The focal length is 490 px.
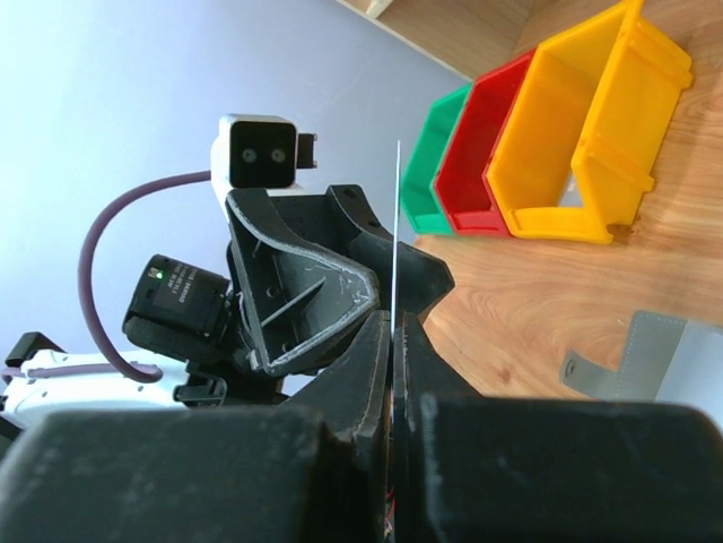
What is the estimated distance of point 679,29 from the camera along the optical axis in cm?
39.6

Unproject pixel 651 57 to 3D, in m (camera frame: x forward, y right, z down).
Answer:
(0.345, 0.216, -0.160)

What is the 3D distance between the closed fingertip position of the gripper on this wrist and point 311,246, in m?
0.080

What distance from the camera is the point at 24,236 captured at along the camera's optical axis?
67.7 centimetres

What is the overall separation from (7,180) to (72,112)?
0.401 feet

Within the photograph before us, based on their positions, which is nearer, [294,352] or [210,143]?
[294,352]

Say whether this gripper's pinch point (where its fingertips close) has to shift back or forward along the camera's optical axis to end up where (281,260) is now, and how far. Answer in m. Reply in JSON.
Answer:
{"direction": "forward", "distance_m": 0.095}

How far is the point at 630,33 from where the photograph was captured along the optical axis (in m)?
0.335

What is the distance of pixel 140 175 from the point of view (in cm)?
69.9

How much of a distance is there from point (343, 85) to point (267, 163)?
0.498 m

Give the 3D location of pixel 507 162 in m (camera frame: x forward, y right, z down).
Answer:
(0.440, 0.136, -0.101)

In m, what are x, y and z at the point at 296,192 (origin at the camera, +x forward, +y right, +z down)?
(0.305, -0.040, -0.049)

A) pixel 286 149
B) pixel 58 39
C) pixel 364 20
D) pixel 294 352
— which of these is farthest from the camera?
pixel 364 20

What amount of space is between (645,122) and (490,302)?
0.740ft

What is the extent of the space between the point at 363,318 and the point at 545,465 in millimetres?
158

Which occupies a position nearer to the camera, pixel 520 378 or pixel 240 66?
pixel 520 378

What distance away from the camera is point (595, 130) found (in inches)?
13.11

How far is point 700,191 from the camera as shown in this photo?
0.320m

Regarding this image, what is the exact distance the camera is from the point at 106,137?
0.679m

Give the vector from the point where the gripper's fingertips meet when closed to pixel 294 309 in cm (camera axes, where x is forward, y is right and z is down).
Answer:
(8.0, -3.4, 0.1)

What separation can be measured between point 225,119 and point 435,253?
423mm

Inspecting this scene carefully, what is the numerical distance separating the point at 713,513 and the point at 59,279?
80.1 cm

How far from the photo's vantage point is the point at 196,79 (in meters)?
0.694

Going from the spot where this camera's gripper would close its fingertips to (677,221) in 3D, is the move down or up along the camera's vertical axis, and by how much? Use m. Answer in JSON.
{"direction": "up", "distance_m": 0.053}

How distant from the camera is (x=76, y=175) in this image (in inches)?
26.72

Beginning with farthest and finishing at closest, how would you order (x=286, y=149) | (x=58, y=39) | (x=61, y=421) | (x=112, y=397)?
1. (x=58, y=39)
2. (x=112, y=397)
3. (x=286, y=149)
4. (x=61, y=421)
